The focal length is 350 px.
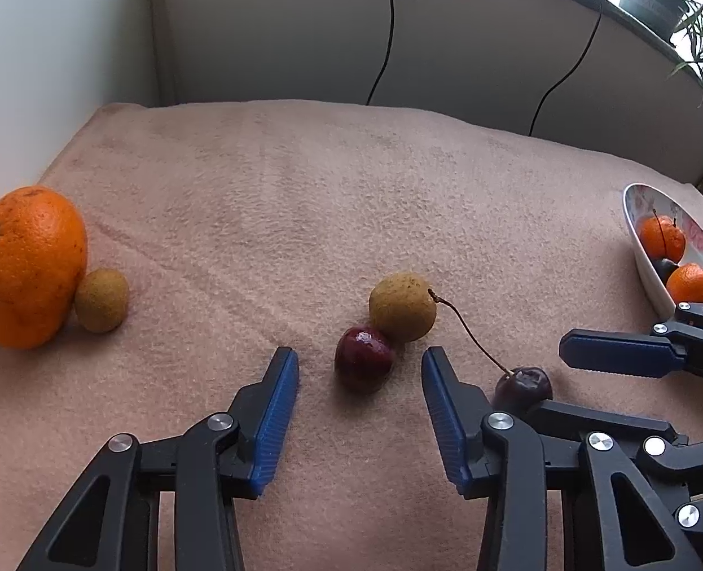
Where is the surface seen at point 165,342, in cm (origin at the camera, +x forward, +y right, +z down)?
(12.3, -7.4, 2.4)

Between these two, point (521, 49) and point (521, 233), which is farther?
point (521, 49)

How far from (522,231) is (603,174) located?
0.188 metres

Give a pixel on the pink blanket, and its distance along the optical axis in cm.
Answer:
[368, 185], 19.3 cm

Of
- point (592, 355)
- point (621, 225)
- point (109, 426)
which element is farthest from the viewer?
point (621, 225)

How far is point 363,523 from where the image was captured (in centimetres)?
9.5

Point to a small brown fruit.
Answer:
[101, 301]

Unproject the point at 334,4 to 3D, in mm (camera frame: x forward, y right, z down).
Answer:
(276, -20, -293)

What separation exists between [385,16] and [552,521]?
0.429 m

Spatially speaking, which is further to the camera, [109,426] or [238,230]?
[238,230]

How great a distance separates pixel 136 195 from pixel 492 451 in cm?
20.3

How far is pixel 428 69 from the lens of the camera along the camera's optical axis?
1.123 feet

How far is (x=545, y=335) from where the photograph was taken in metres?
0.150

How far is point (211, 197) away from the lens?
6.76 inches

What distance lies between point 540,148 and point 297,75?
27.4 cm

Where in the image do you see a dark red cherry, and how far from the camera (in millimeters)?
[365,358], 117 millimeters

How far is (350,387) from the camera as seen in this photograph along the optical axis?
12.2 cm

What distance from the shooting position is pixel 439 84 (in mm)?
359

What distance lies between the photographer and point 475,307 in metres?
0.154

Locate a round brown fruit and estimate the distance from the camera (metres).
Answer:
(403,307), 0.125 metres

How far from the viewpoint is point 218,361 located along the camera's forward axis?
0.123 metres
